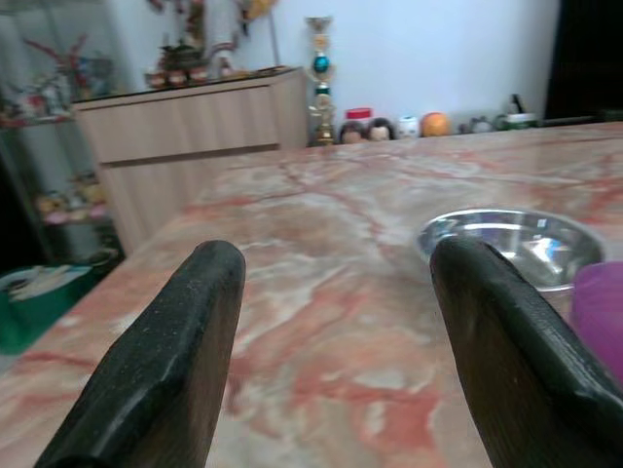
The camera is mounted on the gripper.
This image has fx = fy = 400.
Now determine: the cup near column 596, row 312 or the bowl near column 516, row 241, which is farther from the camera? Answer: bowl
What is the depth value of pixel column 212, row 197? Give it in millimeters. No need to be exact. Leave out the unit. Answer: 688
How far away from the viewer does pixel column 136, row 294 sit? Give it in millimeters. No need to be exact. Leave out the unit. Answer: 408
Estimate how far from the lens pixel column 486, row 212 is. Give it in millimeters. No need to be exact. Leave out the unit. Answer: 370
Give me the range from the camera to pixel column 235, row 90. Give it in millimeters. No need to be exact. Leave out the unit. Answer: 989
Please tell me the depth of pixel column 349, row 297 as seen from the camera. Give it in millimeters. No need to be exact. Leave out the unit. Answer: 356
Pixel column 169, row 324: more than 40 millimeters from the lens or not? Answer: yes
